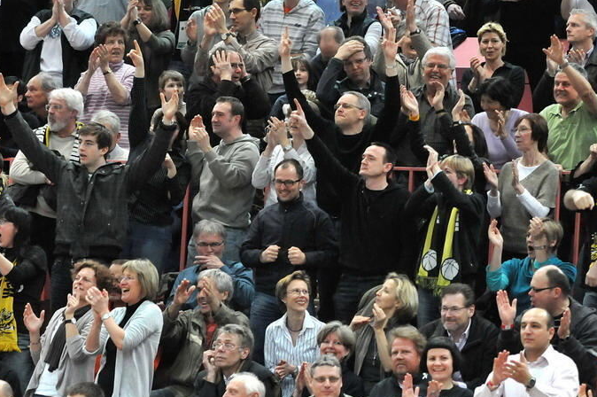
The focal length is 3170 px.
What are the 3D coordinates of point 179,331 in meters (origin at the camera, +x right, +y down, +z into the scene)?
(-0.68, 0.76, 18.18)

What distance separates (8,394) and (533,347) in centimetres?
333

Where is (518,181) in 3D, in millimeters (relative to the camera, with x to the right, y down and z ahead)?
(1334, -105, 19183)

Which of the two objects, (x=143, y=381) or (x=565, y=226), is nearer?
(x=143, y=381)

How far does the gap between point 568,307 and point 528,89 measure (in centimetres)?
804

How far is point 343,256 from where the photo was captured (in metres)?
19.4

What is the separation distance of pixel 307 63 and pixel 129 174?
2.99 m

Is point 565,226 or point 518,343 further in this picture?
point 565,226

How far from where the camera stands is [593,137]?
811 inches

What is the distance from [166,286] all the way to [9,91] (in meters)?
1.62

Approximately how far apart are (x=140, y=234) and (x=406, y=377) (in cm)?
504

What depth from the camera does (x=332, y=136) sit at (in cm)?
2048

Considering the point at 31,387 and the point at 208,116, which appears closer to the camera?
the point at 31,387

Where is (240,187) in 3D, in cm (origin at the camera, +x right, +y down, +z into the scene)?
(-38, -7, 2051)

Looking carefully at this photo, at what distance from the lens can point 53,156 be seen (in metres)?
20.1

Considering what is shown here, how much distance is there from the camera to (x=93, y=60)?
2247 centimetres

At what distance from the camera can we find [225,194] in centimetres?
2053

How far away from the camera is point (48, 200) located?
20.5 m

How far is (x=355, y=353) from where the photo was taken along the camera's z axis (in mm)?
17898

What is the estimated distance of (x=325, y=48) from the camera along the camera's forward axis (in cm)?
2258

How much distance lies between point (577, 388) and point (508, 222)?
4153 mm
